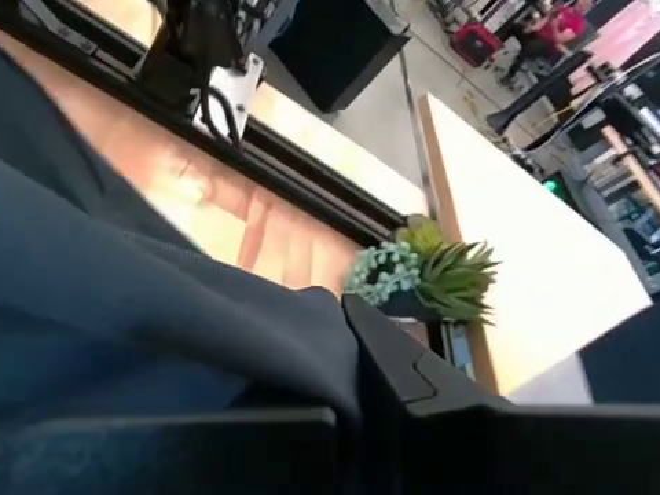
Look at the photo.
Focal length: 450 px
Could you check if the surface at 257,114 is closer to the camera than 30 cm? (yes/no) No.
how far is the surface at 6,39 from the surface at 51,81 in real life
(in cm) Looks like 4.8 cm.
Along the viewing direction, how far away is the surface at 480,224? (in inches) 27.5 in, roughly.
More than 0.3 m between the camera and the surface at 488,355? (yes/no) Yes.
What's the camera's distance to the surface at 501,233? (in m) Close to 0.740 m.
